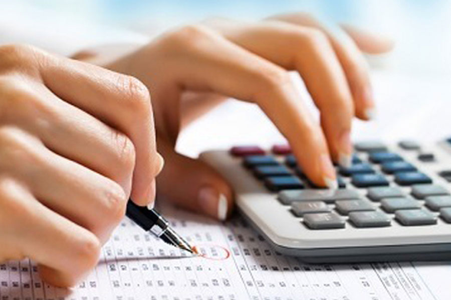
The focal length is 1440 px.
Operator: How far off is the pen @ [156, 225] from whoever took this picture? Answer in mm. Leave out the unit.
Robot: 536
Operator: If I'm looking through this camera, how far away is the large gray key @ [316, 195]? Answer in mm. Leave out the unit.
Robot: 576
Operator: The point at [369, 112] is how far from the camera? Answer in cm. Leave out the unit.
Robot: 65.0
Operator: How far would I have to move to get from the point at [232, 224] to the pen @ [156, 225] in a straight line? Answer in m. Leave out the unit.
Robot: 0.050
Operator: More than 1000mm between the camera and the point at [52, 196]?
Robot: no
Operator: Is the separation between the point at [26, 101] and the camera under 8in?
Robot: no
